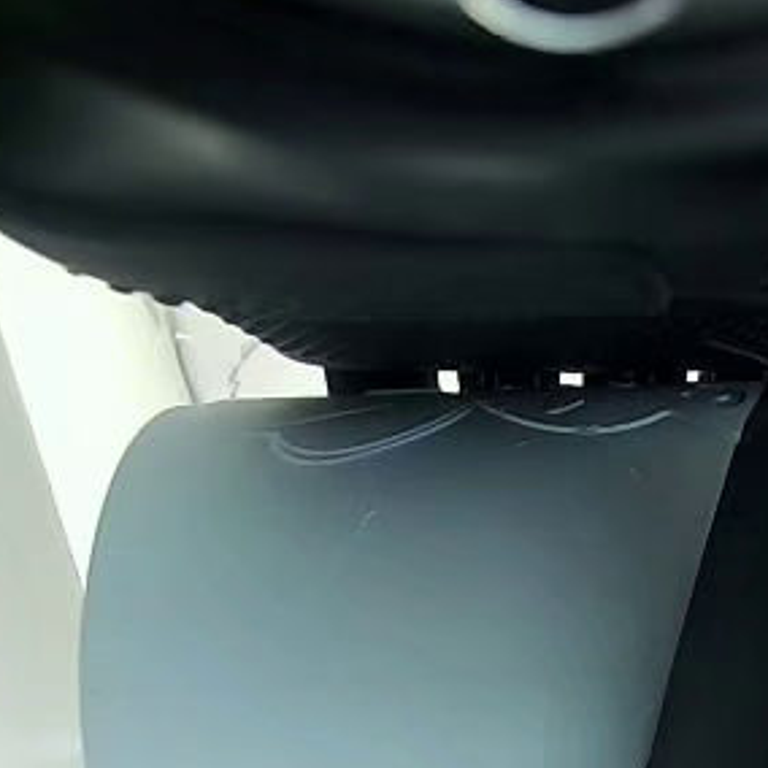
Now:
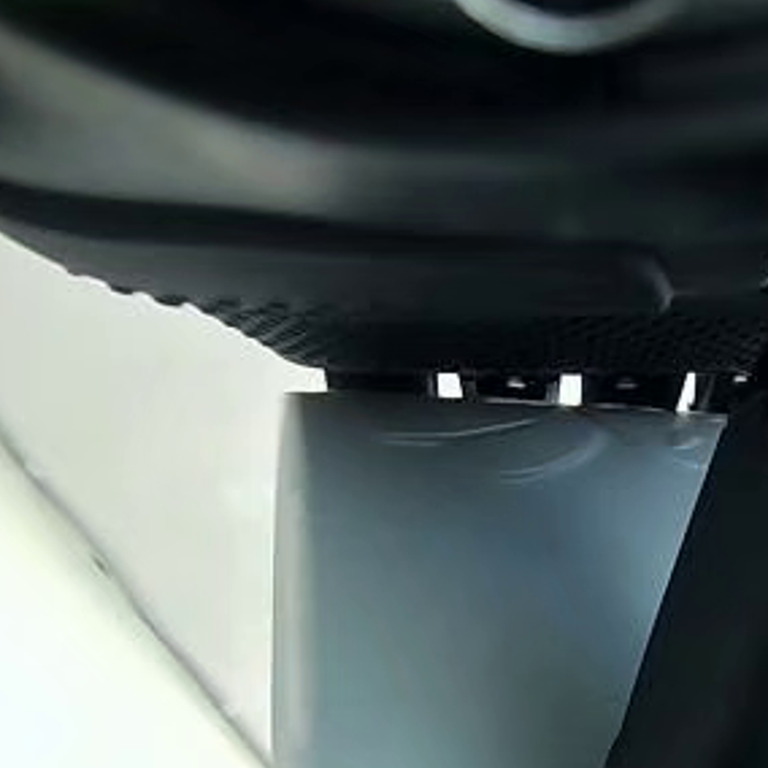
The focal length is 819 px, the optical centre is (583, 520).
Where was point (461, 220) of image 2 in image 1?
on the gripper
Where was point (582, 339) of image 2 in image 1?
on the gripper
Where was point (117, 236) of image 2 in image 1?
on the gripper
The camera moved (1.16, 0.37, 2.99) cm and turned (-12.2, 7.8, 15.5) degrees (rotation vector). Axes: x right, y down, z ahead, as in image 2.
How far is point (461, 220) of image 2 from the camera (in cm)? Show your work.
Same point in image 1: it moves with the camera, so can't triangulate
Depth: about 5.1 cm
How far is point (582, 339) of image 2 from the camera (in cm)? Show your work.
Same point in image 1: it moves with the camera, so can't triangulate
Depth: about 8.3 cm
